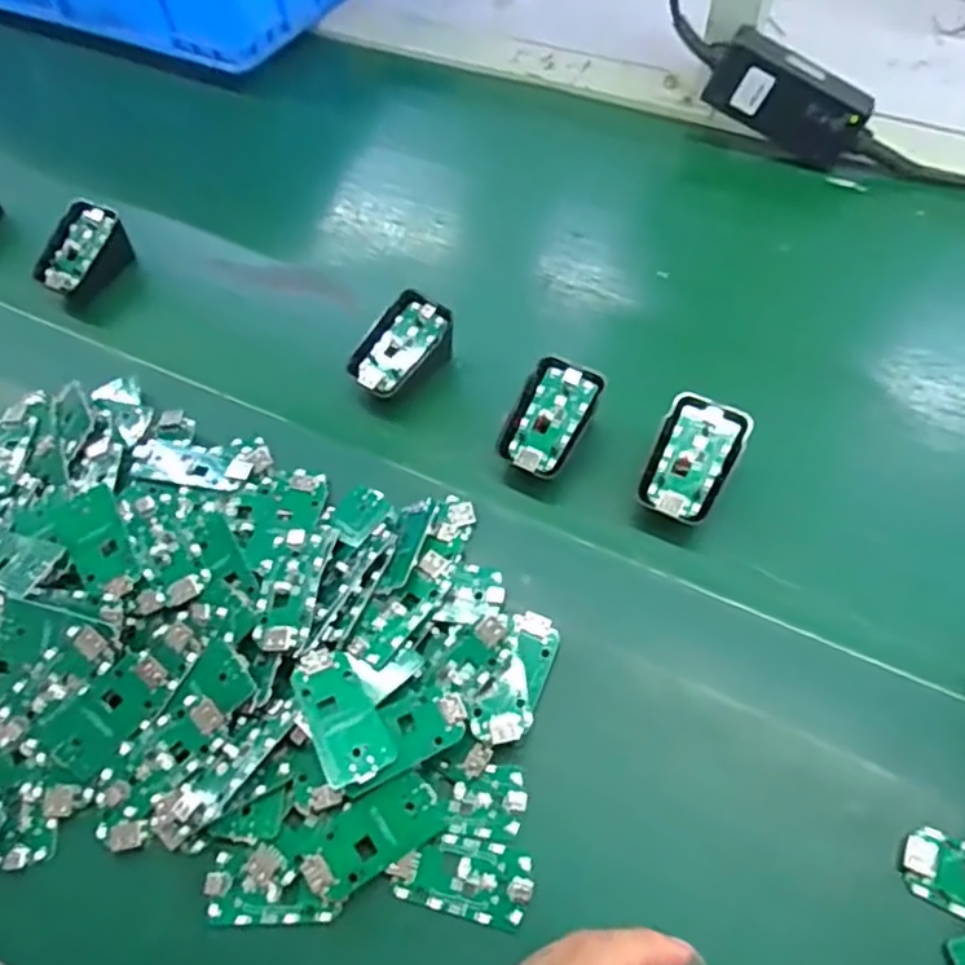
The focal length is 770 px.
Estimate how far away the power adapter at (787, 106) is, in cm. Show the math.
Endpoints: (718, 61), (857, 140)
True size ~ 11.8 cm
Size in pixels = sqrt((857 - 718)**2 + (140 - 61)**2) = 160 px
Depth = focal length * true size / size in pixels = 770 * 11.8 / 160 = 56.8 cm
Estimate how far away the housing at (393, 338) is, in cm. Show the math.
Endpoints: (442, 305), (368, 394)
True size ~ 7.3 cm
Size in pixels = sqrt((442 - 368)**2 + (394 - 305)**2) = 116 px
Depth = focal length * true size / size in pixels = 770 * 7.3 / 116 = 48.5 cm
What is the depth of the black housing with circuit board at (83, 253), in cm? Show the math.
Endpoints: (114, 210), (55, 293)
True size ~ 7.2 cm
Size in pixels = sqrt((114 - 55)**2 + (293 - 210)**2) = 102 px
Depth = focal length * true size / size in pixels = 770 * 7.2 / 102 = 54.4 cm
